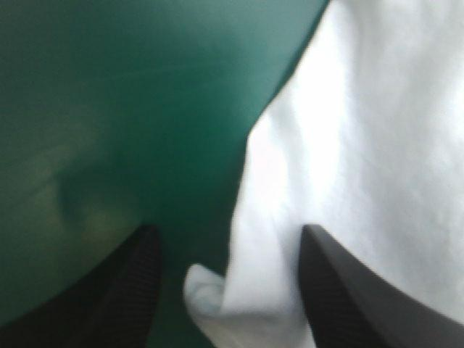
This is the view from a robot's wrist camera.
Along the gripper's forward direction, how far do the fingertips have left to the white cloth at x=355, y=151?

0.01m

Looking at the image, does the white cloth sit to the right of the end effector? Write 1 for yes and 0 for no.

1

Vertically, in the tool's frame, how far is it from the tool tip's line to the white cloth?

0.03m up

